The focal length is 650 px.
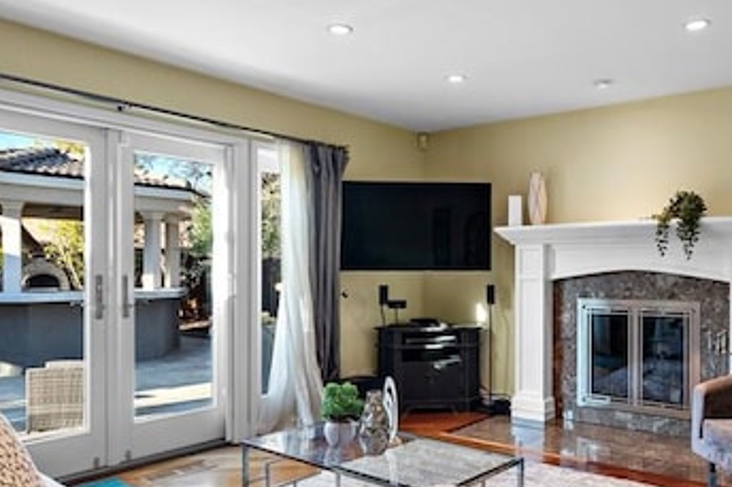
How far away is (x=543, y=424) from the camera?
4753 millimetres

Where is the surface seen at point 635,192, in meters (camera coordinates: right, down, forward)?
(1.99, -0.38, 4.60)

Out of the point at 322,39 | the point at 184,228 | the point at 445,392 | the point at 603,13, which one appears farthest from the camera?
the point at 445,392

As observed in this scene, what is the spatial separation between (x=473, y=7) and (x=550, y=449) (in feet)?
8.96

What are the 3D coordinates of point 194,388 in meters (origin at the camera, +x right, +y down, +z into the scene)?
(-1.09, 0.96, 4.42)

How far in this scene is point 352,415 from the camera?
9.82ft

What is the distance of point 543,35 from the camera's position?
345 centimetres

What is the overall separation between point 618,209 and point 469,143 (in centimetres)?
151

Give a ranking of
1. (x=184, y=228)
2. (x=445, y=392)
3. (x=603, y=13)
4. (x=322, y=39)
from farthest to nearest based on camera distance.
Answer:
(x=445, y=392)
(x=184, y=228)
(x=322, y=39)
(x=603, y=13)

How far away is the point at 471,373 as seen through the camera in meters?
5.32

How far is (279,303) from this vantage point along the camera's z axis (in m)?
4.80

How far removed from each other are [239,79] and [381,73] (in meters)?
0.96

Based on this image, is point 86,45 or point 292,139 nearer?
point 86,45

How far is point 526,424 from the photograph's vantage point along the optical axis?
189 inches

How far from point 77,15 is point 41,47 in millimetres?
382

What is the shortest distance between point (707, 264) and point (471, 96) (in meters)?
2.02

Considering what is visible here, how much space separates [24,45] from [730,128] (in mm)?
4202

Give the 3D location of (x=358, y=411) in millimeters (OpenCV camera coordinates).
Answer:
(-23, 776, 2993)

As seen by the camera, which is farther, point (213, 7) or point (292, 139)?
point (292, 139)

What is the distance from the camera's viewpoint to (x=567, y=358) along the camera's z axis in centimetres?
490

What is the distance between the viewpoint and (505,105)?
16.1 ft

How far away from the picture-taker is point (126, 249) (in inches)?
161

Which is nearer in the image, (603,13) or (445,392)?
(603,13)
